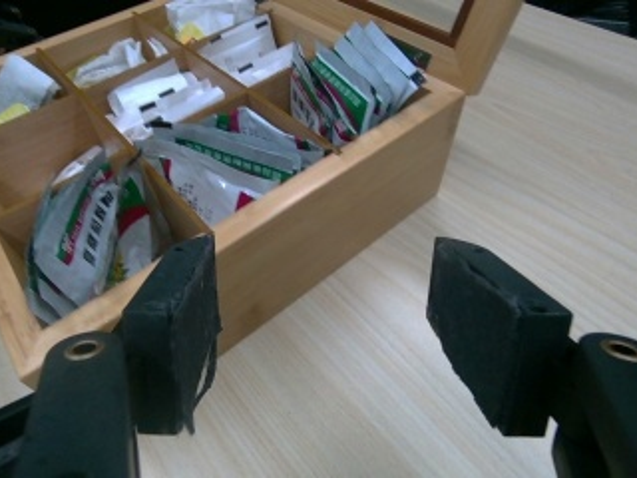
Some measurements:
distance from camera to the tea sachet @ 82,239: 17 cm
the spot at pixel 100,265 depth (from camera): 18 cm
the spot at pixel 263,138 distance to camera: 22 cm
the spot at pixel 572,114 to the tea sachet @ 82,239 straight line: 34 cm
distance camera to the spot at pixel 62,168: 25 cm
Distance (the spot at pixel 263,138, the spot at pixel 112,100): 10 cm
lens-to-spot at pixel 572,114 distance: 34 cm
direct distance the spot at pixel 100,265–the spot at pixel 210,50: 16 cm
